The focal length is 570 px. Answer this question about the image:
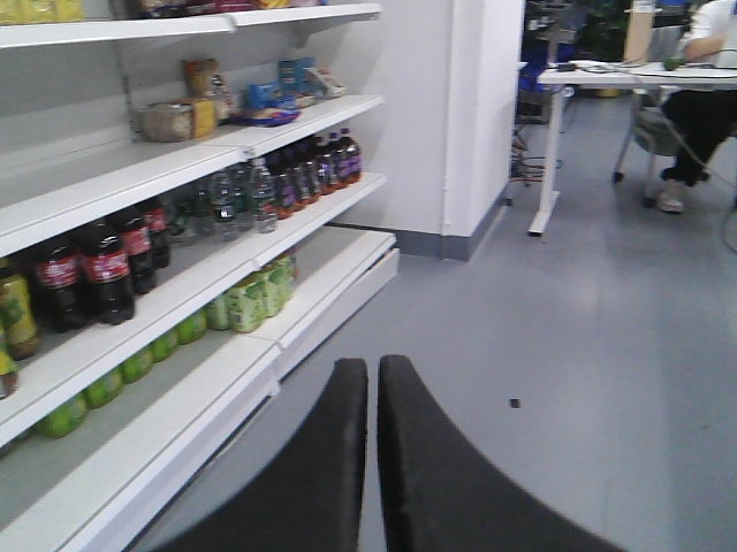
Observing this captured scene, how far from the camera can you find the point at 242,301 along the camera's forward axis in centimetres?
157.0

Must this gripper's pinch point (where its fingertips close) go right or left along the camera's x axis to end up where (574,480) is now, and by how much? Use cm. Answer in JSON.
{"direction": "right", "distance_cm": 48.3}

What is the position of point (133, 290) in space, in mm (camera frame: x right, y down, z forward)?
(-531, 74, 1291)

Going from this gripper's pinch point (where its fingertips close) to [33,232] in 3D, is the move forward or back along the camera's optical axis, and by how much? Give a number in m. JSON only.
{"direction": "forward", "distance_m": 0.815}

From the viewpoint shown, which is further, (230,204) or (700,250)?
(700,250)

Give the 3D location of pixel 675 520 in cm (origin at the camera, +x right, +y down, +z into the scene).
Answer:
(66.1, 56.9, 124.5)

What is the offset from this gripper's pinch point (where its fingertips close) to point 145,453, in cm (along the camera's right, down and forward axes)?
(-45.3, 36.8, 104.6)

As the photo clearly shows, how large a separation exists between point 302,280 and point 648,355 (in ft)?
3.778

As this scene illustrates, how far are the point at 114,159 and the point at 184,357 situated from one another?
0.527 metres

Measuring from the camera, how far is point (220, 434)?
1.425m

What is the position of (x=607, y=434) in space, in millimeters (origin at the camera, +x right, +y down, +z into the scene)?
(617, 458, 1493)

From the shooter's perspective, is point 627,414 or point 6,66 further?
point 627,414

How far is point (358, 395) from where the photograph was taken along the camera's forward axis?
0.324ft

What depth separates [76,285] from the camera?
1.171m

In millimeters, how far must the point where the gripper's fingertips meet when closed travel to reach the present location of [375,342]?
1827

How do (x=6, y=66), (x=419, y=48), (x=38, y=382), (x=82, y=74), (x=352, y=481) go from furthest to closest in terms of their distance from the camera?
1. (x=419, y=48)
2. (x=82, y=74)
3. (x=6, y=66)
4. (x=38, y=382)
5. (x=352, y=481)

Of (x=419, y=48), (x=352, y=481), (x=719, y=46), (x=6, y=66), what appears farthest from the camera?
(x=719, y=46)

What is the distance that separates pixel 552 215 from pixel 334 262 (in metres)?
1.451

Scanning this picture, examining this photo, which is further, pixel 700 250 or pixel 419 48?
pixel 700 250

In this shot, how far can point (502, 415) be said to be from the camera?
61.86 inches

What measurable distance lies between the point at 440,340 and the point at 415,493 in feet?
6.194

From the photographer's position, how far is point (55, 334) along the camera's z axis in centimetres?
118.2

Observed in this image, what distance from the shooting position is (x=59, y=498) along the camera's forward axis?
3.485 feet

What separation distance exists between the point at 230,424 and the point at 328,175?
0.951m

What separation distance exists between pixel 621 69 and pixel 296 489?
9.551ft

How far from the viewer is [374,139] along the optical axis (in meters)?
2.478

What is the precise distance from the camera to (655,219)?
9.606ft
